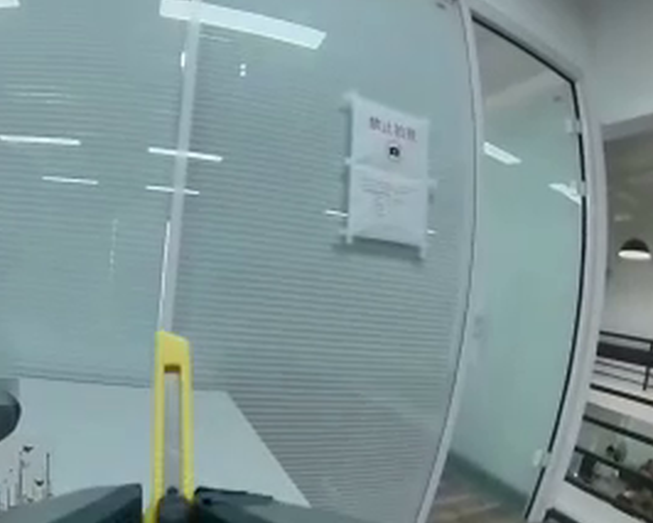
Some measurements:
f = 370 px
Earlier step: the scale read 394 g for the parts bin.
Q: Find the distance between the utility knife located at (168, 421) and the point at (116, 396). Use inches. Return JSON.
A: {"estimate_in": 34.3}
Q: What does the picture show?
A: A gripper holds a yellow object near a white table, in front of a striped glass partition with paper notices and a glass door.
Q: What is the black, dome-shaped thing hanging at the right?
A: A pendant lamp
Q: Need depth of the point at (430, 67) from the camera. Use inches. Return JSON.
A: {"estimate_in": 57.9}
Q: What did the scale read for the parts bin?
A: 394 g
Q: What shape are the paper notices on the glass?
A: They are rectangular.
